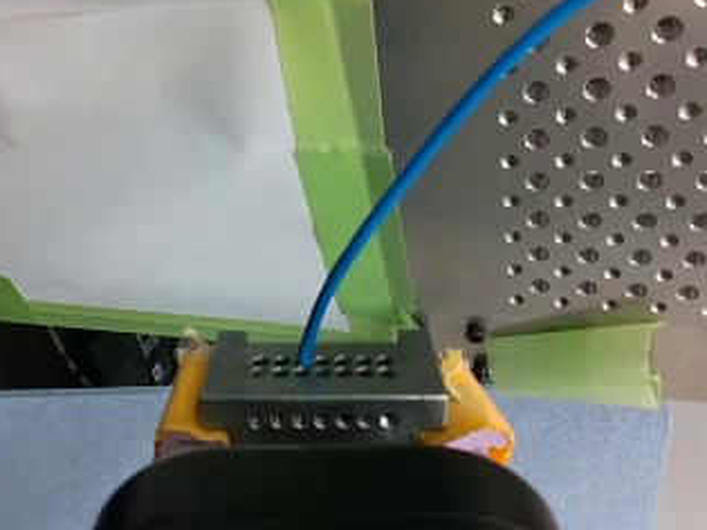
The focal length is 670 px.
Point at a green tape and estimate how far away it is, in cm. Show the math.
Location: (586, 367)
Opposite edges: (490, 366), (652, 366)
Apparent size = 652 - 490 = 162 px
Physical size ≈ 7.5 cm
Depth = focal length · physical size / apparent size = 670 · 7.5 / 162 = 31.0 cm
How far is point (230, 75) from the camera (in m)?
0.280
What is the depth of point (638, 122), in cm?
24.1
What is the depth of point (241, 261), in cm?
36.6
